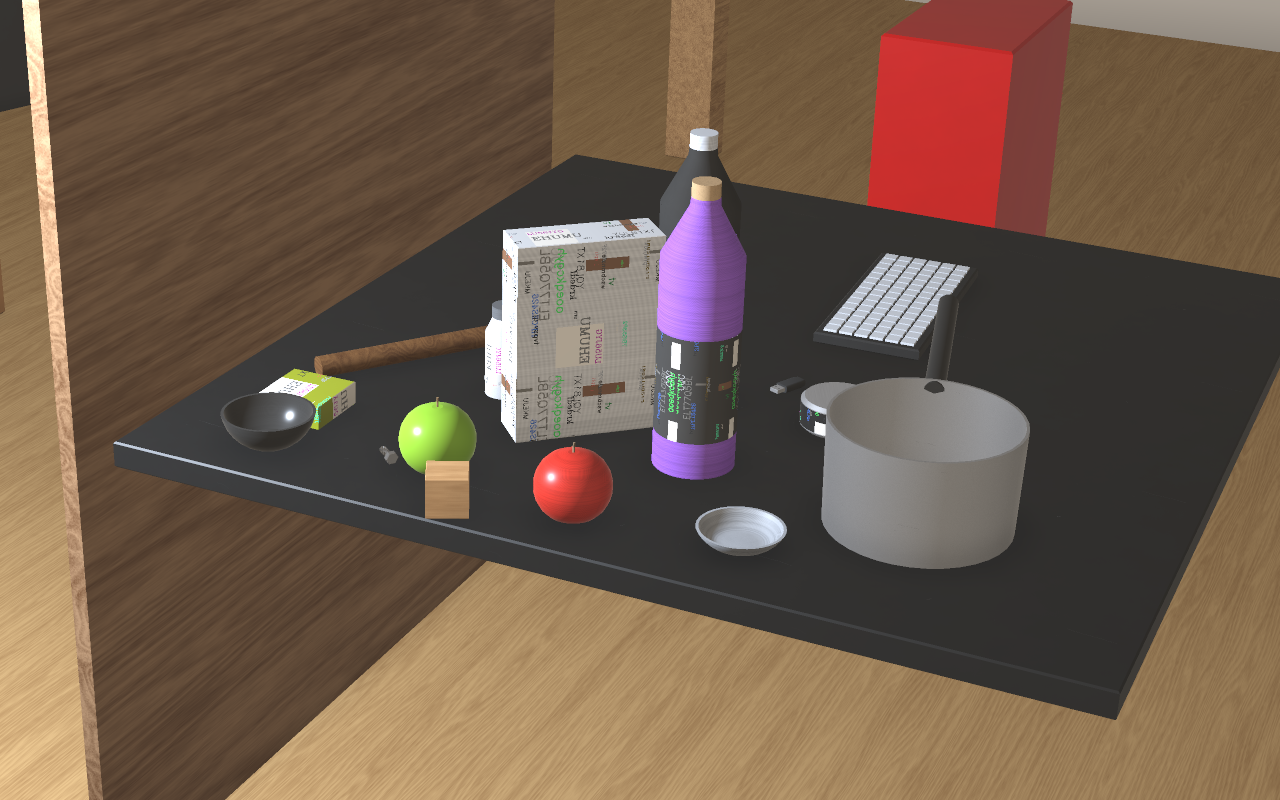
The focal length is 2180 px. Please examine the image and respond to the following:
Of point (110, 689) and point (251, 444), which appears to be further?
point (110, 689)

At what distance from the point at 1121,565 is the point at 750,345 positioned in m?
0.621

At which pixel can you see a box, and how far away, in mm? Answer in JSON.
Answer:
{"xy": [579, 328], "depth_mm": 2300}

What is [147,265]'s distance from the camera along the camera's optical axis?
236.8 centimetres

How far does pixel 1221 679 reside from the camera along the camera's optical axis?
10.183ft

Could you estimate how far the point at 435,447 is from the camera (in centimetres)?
221.0

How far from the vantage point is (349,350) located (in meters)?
2.542

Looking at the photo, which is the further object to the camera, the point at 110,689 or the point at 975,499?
the point at 110,689

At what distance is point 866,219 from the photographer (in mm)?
3019

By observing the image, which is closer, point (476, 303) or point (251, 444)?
point (251, 444)

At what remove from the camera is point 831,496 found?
7.049ft

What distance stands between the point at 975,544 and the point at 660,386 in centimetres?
36.7

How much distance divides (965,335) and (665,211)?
49.7cm

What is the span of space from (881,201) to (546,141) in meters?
0.516

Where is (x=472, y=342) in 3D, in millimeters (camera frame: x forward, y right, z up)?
(2540, -195, 67)

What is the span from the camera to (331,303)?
108.31 inches

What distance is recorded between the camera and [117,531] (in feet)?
7.930

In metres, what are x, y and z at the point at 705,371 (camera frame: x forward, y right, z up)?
(2.217, 0.067, 0.029)
